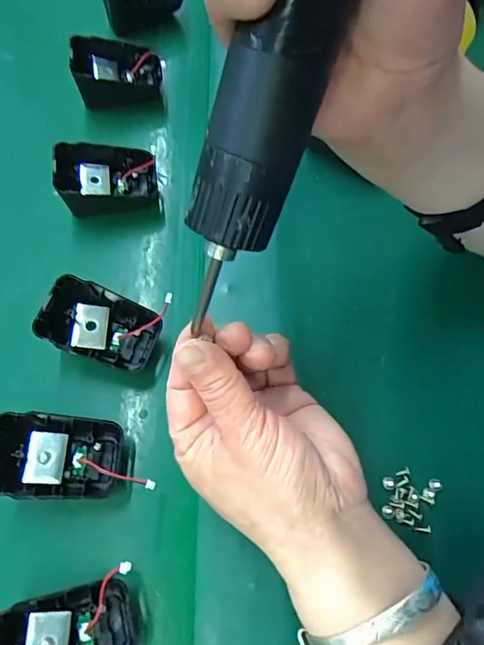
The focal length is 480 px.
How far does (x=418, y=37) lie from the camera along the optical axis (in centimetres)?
15.5

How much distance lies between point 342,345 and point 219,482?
0.154m

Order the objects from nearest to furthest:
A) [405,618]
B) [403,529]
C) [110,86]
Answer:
[405,618] < [403,529] < [110,86]

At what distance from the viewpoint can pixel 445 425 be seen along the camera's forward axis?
311 mm

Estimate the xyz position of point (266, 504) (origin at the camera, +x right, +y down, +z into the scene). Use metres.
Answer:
(0.010, 0.073, 0.193)

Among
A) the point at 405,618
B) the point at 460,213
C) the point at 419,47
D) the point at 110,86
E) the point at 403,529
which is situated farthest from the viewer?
the point at 110,86

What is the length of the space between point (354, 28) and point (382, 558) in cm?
20.1

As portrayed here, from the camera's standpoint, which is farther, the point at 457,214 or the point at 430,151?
the point at 457,214

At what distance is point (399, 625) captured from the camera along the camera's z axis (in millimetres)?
184

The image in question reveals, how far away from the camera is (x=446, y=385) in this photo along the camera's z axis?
0.321 metres

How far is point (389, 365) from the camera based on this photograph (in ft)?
1.051

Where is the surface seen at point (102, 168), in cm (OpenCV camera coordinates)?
(-10.1, -11.2, 35.1)

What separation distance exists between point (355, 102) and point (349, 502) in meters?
0.158

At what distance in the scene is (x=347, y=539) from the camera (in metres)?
0.197

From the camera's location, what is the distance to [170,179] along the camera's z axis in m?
0.370

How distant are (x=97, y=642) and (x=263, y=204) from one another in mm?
236

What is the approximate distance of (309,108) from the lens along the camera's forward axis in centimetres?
16.4

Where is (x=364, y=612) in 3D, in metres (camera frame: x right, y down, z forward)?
(0.047, 0.112, 0.187)

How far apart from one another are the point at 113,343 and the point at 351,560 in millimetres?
188

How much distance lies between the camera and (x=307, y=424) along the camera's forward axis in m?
0.229

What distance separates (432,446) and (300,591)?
0.494ft

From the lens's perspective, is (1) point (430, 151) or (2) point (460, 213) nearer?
(1) point (430, 151)

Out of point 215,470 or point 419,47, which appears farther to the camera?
point 215,470
